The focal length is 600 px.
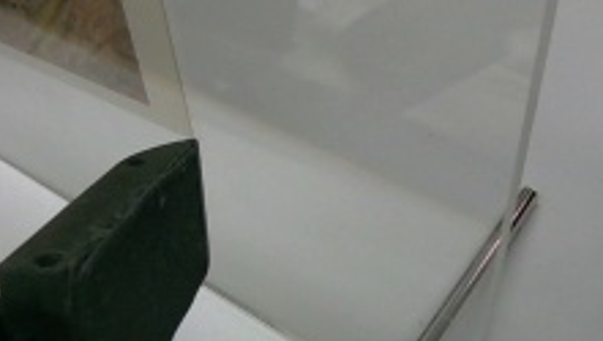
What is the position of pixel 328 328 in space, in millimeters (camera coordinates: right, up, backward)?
(8, -40, -154)

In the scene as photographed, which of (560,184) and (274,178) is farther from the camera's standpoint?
(274,178)

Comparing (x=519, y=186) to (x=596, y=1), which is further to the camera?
(x=596, y=1)

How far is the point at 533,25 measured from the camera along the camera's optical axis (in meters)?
0.212

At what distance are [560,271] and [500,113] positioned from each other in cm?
6.0

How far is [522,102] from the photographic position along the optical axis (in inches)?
7.43

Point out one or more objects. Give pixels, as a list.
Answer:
- panel (364,9)

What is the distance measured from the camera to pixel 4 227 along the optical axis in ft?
0.659

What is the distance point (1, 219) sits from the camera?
8.01 inches

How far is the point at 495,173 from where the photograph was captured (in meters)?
0.173

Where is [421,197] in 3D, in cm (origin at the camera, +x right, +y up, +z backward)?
(3.6, -0.8, -17.3)

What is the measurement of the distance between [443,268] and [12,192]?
0.143m

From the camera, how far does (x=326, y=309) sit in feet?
0.517

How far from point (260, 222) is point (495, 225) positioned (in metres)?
0.068

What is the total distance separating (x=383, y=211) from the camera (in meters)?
0.173

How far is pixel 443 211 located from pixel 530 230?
0.025 metres

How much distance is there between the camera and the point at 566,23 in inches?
8.23
